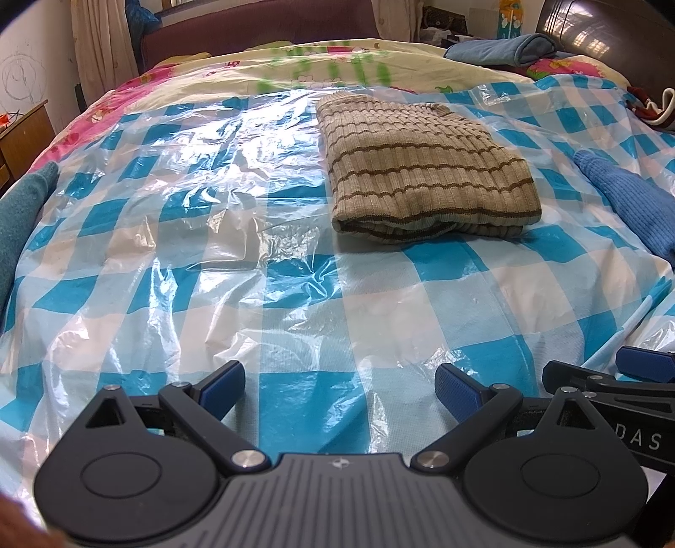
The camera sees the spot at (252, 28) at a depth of 57 in.
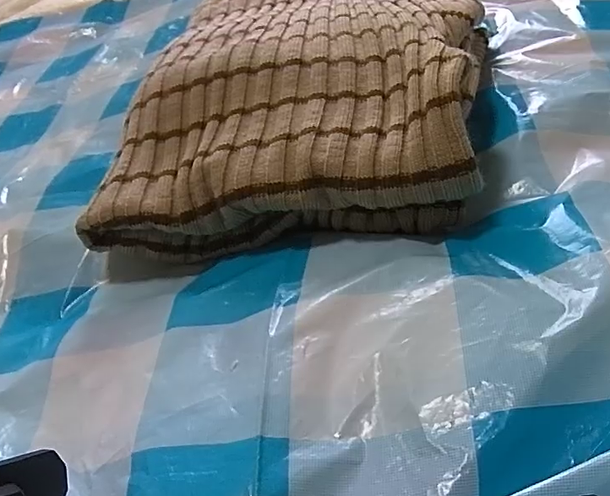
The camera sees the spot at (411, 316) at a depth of 8 in.
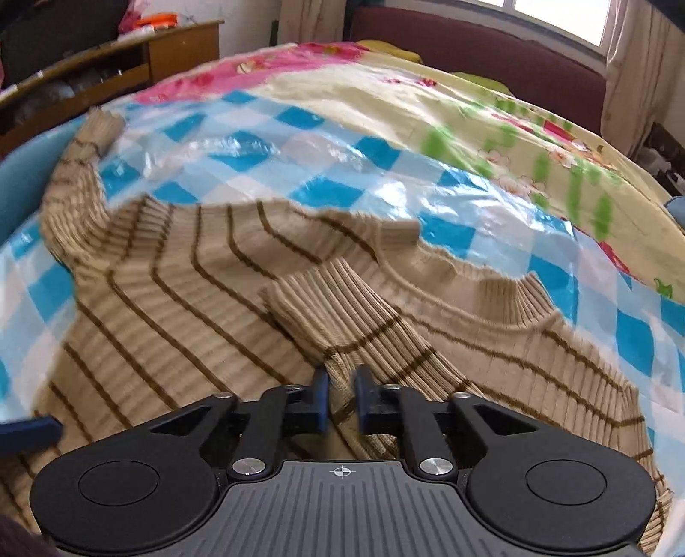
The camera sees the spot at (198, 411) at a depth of 3 in.
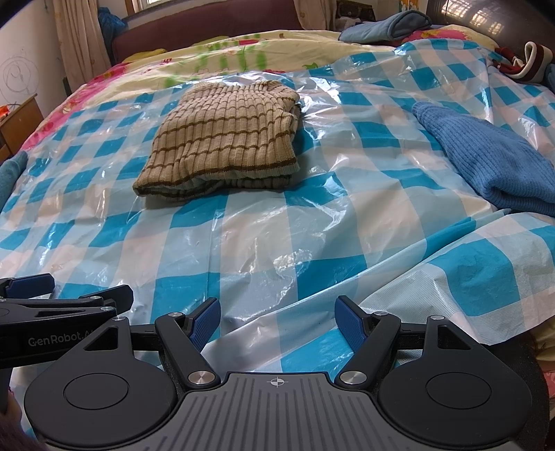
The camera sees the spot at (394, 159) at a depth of 11 in.
